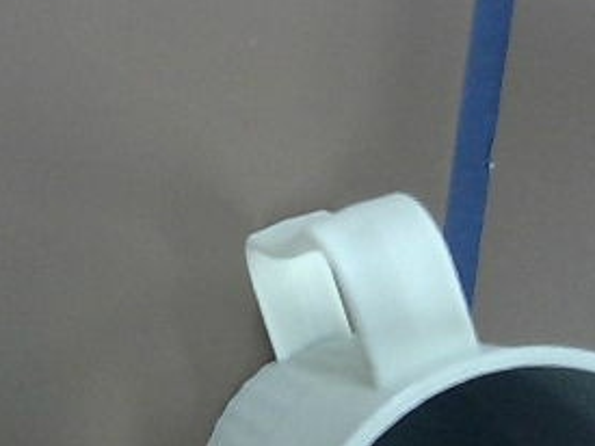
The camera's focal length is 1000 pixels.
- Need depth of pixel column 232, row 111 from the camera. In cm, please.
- Depth: 23.7 centimeters.
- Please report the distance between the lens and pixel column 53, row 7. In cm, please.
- Around 22.7 centimeters.
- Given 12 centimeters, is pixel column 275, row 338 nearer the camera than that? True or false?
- false
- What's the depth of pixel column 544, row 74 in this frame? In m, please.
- That's 0.256 meters.
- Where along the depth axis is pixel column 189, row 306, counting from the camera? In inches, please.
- Roughly 9.2 inches.
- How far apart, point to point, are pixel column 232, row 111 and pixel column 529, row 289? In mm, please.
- Looks like 86 millimeters.
